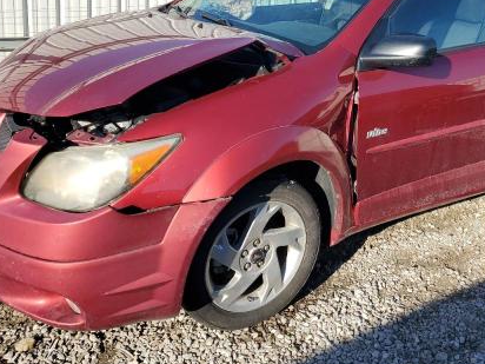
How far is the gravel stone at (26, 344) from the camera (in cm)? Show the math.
Edges: (15, 350), (35, 339)
Physical size ≈ 9.8 cm
Size in pixels = √((35 − 15)² + (350 − 339)²) = 23 px
Focal length ≈ 630 px
Depth = focal length × physical size ÷ size in pixels = 630 × 9.8 ÷ 23 = 268.4 cm
